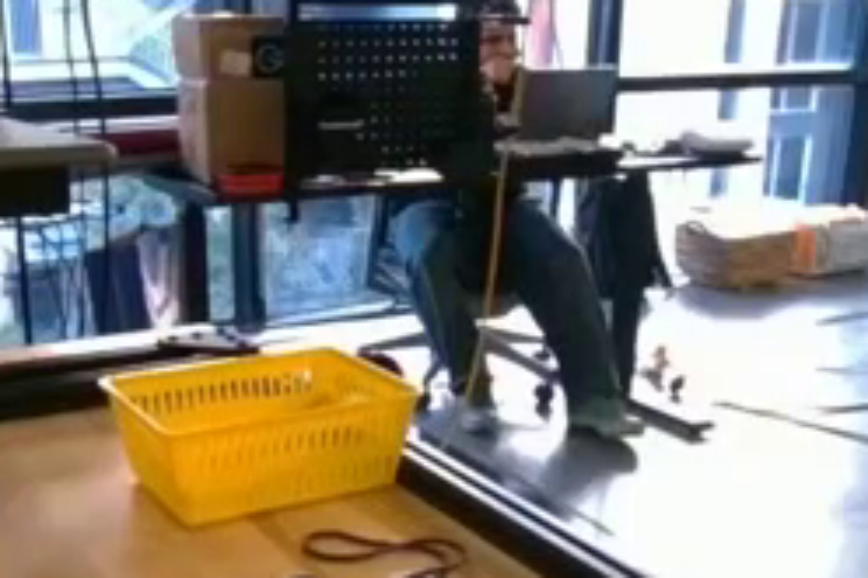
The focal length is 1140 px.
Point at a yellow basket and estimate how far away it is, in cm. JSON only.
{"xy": [267, 429], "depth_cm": 58.7}
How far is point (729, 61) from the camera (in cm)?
451.1
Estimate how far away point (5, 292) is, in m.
3.144
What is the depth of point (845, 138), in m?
4.959
